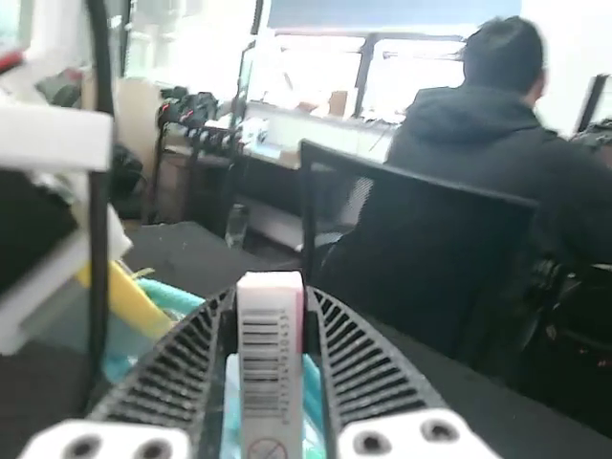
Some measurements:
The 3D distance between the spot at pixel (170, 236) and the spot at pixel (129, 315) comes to 515 millimetres.
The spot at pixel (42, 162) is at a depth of 75 millimetres.
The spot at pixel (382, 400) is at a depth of 85 millimetres.
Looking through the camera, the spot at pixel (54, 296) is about 103 millimetres away.
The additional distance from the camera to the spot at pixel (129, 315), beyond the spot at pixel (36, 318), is 26 millimetres.
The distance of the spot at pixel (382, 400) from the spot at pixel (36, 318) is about 81 millimetres.
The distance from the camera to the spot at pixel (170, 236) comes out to 625 millimetres.
